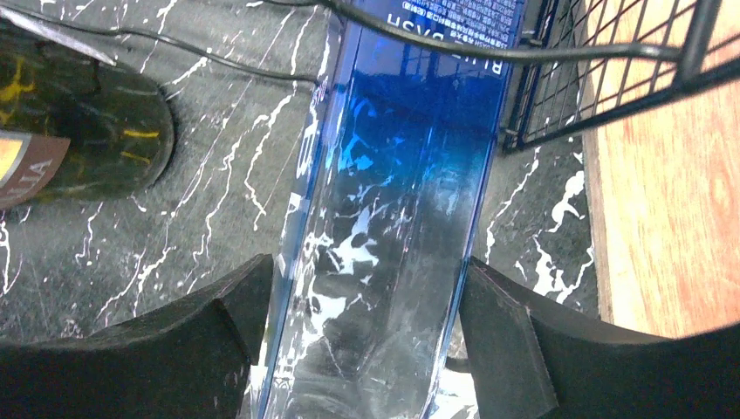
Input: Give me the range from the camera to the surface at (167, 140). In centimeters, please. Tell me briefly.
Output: I'd estimate 19.6 centimetres.
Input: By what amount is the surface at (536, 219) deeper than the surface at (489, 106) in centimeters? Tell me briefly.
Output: 7.8 centimetres more distance.
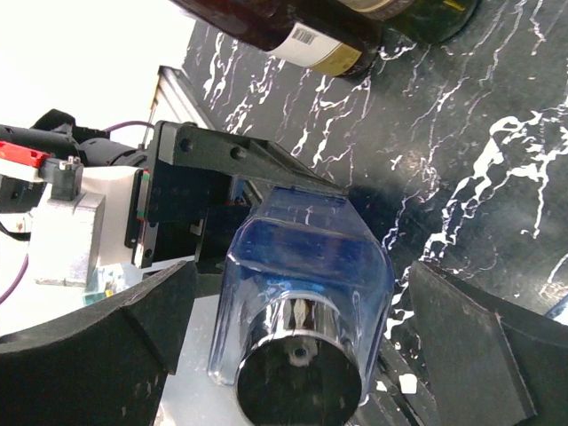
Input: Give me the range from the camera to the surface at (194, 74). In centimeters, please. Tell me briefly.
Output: I'd estimate 68.2 centimetres.
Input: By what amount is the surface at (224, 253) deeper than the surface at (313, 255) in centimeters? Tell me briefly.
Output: 16.5 centimetres more distance.
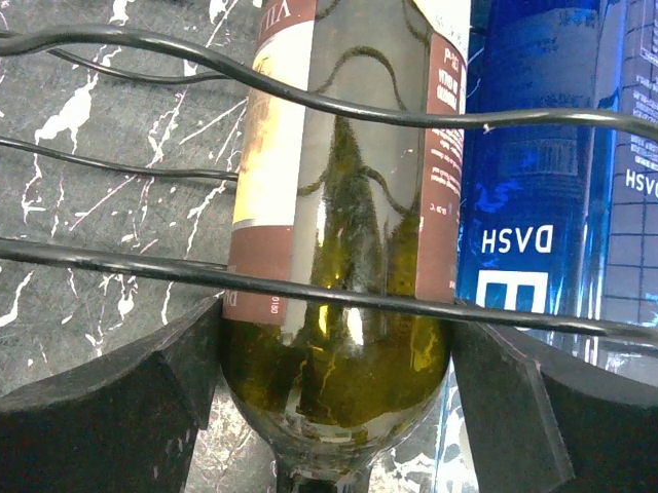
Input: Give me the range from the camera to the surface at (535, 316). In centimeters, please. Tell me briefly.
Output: I'd estimate 8.4 centimetres.
